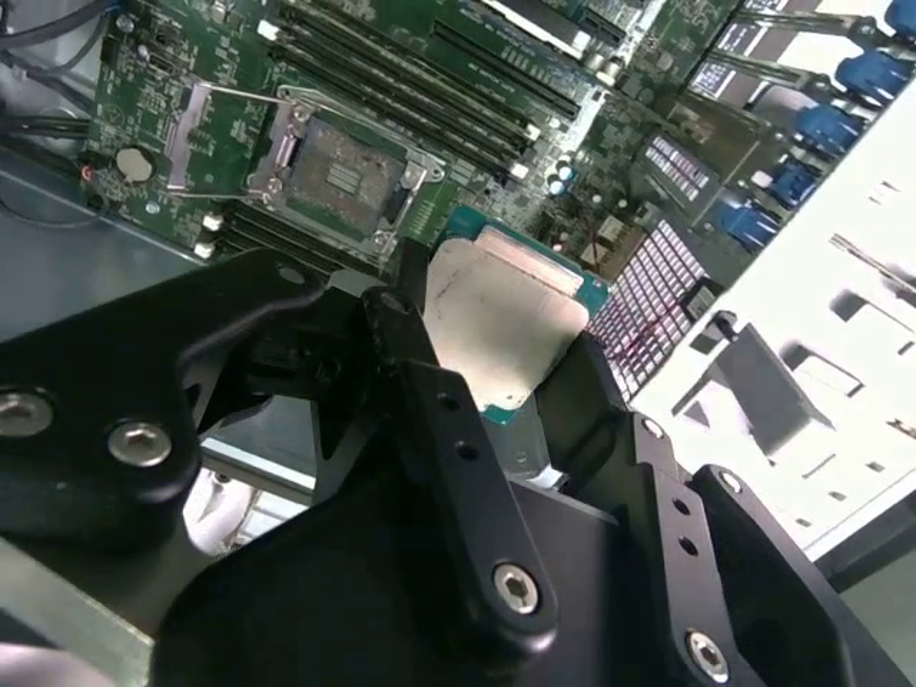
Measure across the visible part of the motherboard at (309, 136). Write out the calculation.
Physical size ≈ 32.5 cm
Endpoints: (90, 136), (649, 136)
Size in the image = 649 - 90 = 559 px
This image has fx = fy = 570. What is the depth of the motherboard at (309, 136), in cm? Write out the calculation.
Distance = focal length · physical size / size in the image = 570 · 32.5 / 559 = 33.1 cm
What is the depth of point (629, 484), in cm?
10.3
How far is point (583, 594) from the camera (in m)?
0.077
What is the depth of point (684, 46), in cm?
29.5
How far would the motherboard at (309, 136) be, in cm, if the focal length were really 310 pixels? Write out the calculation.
Distance = focal length · physical size / size in the image = 310 · 32.5 / 559 = 18.0 cm
